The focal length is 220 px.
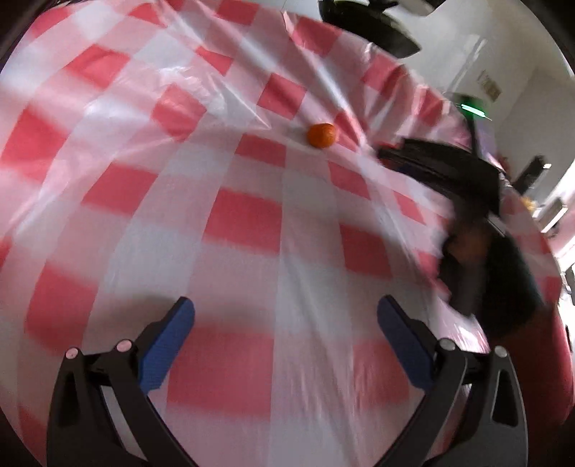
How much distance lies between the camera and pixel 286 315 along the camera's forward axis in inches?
5.29

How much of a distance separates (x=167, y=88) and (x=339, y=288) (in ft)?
0.814

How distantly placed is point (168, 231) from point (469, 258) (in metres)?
0.232

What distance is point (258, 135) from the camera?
0.256 metres

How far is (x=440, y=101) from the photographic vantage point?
238mm

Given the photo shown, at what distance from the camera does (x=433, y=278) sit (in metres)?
0.216

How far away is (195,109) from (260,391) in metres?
0.262

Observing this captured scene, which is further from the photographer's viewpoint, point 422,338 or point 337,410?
point 337,410

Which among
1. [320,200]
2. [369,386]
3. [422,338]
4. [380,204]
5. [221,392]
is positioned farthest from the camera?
[380,204]

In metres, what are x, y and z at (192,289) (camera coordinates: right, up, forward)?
(-0.056, -0.032, 0.122)

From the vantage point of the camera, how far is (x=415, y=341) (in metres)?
0.070

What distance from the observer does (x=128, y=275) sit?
0.109m

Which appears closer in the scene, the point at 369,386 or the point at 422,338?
the point at 422,338

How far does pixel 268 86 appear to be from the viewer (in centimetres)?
25.0

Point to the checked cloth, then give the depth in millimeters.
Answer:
[244,223], 166 millimeters

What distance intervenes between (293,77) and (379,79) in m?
0.121

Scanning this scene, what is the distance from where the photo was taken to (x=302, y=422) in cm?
9.4

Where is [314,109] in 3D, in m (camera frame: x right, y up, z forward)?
(0.040, 0.182, 0.279)
